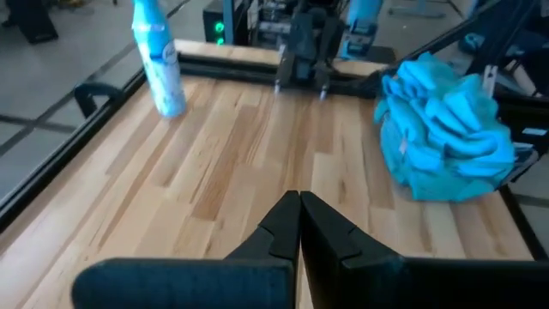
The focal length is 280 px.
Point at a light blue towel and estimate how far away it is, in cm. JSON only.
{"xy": [449, 149], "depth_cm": 39.2}
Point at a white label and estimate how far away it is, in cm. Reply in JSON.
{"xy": [530, 131], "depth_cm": 63.1}
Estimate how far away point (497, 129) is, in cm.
36.5
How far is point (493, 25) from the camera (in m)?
0.507
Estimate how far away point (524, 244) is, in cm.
39.8
